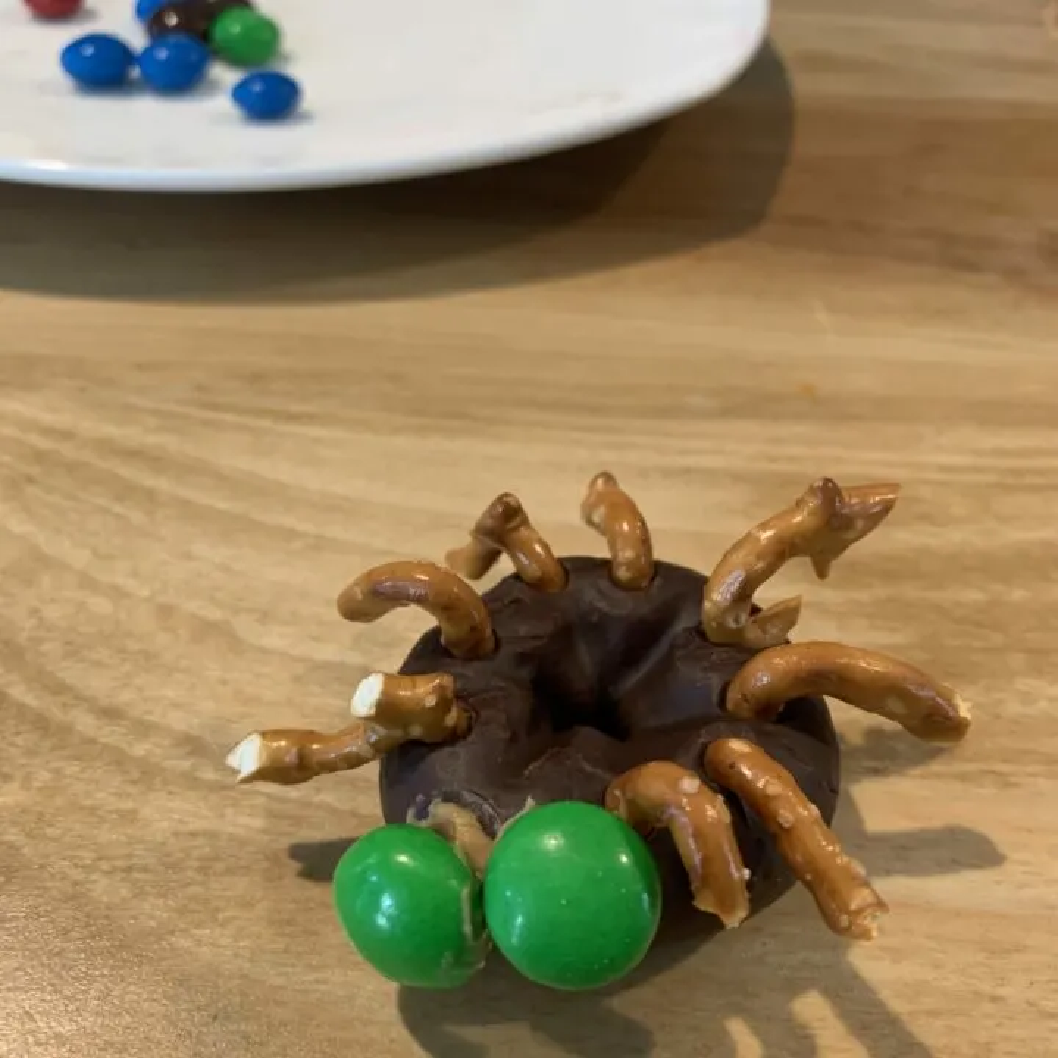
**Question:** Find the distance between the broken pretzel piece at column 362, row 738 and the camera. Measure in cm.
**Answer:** approx. 24.2 cm

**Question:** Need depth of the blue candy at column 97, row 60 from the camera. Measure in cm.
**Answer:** approx. 37.4 cm

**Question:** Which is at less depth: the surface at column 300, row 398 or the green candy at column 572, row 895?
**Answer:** the green candy at column 572, row 895

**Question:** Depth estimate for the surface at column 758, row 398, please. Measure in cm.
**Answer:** approx. 33.8 cm

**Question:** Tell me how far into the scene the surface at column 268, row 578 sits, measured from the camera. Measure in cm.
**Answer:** approx. 30.2 cm

